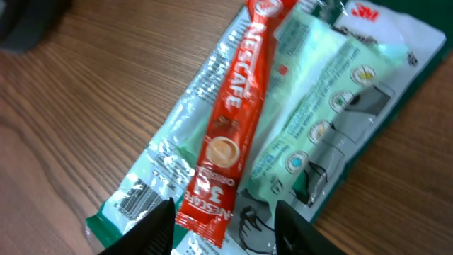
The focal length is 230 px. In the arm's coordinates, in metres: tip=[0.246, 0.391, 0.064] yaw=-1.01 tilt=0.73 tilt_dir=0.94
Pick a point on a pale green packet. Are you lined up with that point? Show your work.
Pale green packet: pixel (359, 66)
Where the gripper would land if lowered straight down: (253, 201)
Offset right in the image ~ 0.064 m
Offset up in the image ~ 0.071 m
Image right, in the arm's axes = (cos(yaw), sin(yaw)) = (cos(-1.01), sin(-1.01)) = (0.532, -0.847)
Image up, in the arm's axes = (-sin(yaw), cos(yaw)) = (0.847, 0.532)
Move = offset right * image right + offset up * image up = 0.064 * (0.532, -0.847) + 0.071 * (0.847, 0.532) = (0.094, -0.016) m
Target = tip + move = (0.246, 0.391) + (0.094, -0.016) = (0.340, 0.375) m
Distance to move = sqrt(0.094**2 + (-0.016)**2) = 0.095 m
Lined up (within 0.02 m)? 0.095 >= 0.02, so no
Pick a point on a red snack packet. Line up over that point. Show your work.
Red snack packet: pixel (205, 214)
Where the gripper would land if lowered straight down: (253, 201)
Offset right in the image ~ -0.020 m
Offset up in the image ~ -0.005 m
Image right, in the arm's axes = (cos(yaw), sin(yaw)) = (cos(-1.01), sin(-1.01)) = (0.532, -0.847)
Image up, in the arm's axes = (-sin(yaw), cos(yaw)) = (0.847, 0.532)
Move = offset right * image right + offset up * image up = -0.020 * (0.532, -0.847) + (-0.005) * (0.847, 0.532) = (-0.015, 0.014) m
Target = tip + move = (0.246, 0.391) + (-0.015, 0.014) = (0.231, 0.405) m
Distance to move = sqrt((-0.015)**2 + 0.014**2) = 0.021 m
Lined up before moving (within 0.02 m)? 0.021 >= 0.02, so no
